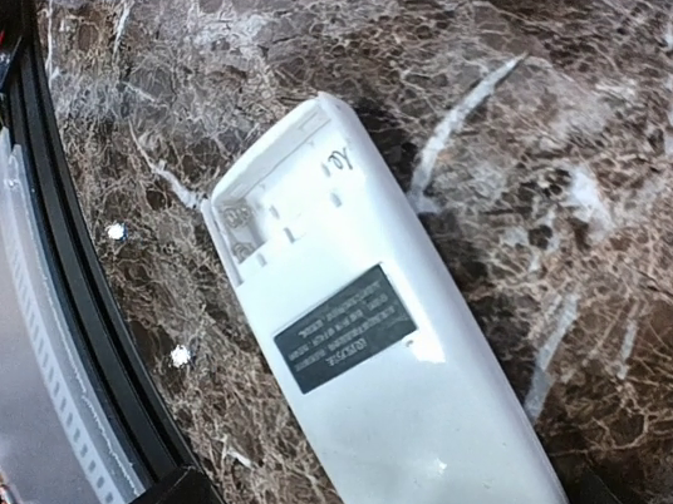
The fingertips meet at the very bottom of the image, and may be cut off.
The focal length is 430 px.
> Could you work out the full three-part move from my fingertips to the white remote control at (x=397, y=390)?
right 0.1 centimetres / up 2.5 centimetres / forward 1.1 centimetres
